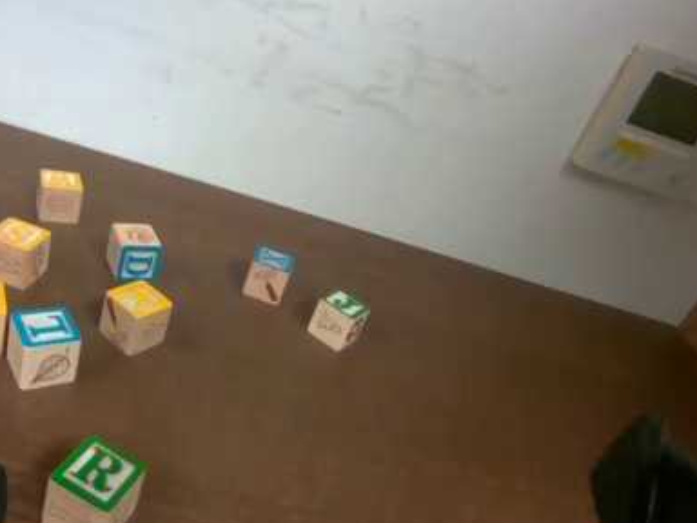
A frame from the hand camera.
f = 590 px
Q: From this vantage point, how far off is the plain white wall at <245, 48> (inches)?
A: 21.7 inches.
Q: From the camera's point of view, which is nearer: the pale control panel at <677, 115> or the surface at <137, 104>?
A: The surface at <137, 104>.
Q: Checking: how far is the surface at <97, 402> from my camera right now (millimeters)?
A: 308 millimeters.
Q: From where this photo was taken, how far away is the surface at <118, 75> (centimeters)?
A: 54.7 centimeters.
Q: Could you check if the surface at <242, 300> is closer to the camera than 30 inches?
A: Yes.
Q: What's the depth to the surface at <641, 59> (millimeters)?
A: 614 millimeters.
